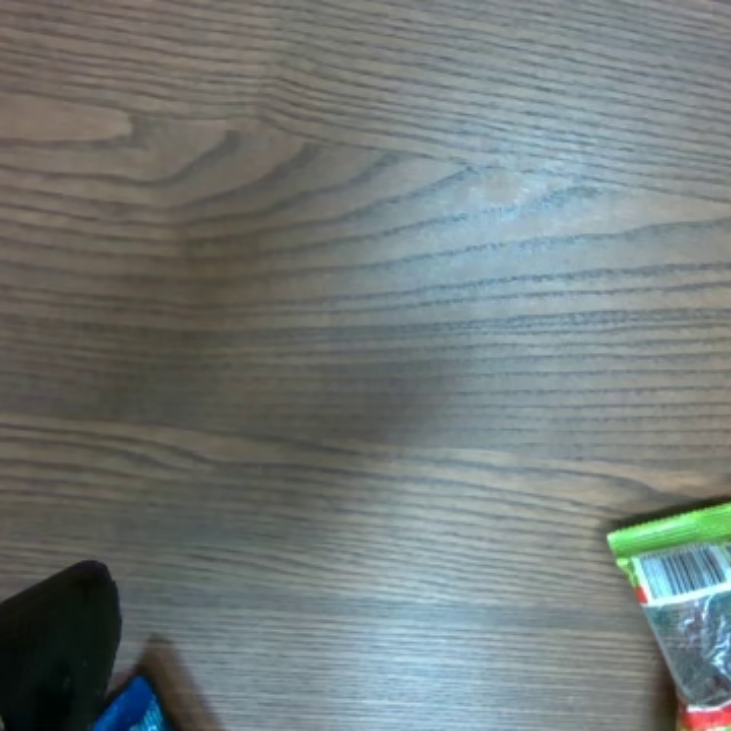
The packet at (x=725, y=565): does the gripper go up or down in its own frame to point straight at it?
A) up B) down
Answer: B) down
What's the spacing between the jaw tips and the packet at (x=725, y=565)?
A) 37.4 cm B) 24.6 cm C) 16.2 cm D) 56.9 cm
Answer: B) 24.6 cm
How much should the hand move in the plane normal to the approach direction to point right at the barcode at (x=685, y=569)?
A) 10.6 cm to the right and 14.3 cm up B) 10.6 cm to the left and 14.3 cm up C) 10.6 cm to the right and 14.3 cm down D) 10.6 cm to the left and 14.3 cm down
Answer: C) 10.6 cm to the right and 14.3 cm down
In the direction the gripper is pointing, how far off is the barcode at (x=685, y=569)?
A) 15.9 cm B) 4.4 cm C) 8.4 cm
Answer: A) 15.9 cm
